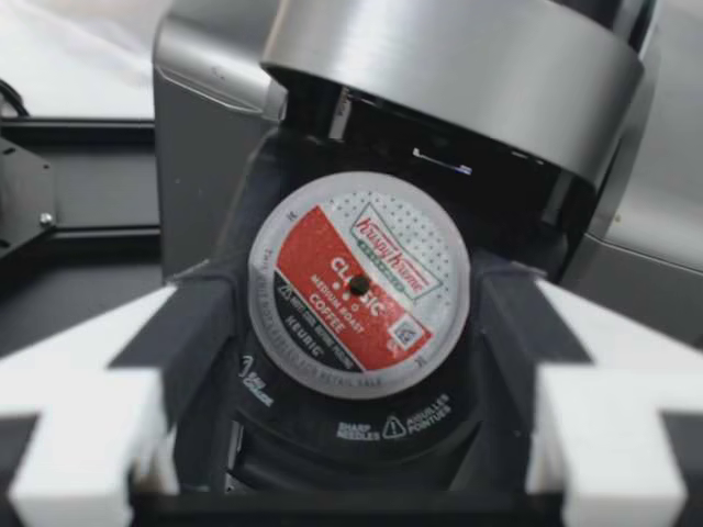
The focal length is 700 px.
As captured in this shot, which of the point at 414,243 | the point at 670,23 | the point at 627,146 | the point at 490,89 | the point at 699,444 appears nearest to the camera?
the point at 699,444

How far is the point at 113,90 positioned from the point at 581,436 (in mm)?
795

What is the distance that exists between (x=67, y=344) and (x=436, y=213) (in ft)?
0.21

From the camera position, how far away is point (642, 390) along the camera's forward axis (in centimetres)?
6.7

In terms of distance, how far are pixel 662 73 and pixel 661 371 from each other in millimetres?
243

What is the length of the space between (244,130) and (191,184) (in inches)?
1.70

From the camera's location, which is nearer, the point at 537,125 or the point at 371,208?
the point at 371,208

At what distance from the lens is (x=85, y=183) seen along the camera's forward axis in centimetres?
63.7

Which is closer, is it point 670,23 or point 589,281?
point 589,281

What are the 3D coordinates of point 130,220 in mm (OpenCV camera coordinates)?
(-188, -46, 603)

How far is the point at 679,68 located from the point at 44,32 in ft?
2.52

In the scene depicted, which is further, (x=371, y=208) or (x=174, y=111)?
(x=174, y=111)

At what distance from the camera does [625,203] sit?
23.9 cm

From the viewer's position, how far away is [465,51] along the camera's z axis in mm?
155

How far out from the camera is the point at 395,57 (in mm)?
156

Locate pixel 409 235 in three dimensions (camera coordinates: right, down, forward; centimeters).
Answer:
(1.0, -0.7, 12.0)

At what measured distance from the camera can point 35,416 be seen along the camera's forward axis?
64 mm

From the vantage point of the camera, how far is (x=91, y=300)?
53.9 centimetres

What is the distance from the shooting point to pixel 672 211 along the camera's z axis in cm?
24.1

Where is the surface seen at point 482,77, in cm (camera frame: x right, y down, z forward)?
(3.0, -4.4, 15.6)

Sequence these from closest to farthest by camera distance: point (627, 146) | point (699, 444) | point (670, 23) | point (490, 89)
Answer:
1. point (699, 444)
2. point (490, 89)
3. point (627, 146)
4. point (670, 23)

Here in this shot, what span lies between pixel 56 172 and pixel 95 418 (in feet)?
2.07

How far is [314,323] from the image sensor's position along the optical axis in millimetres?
123
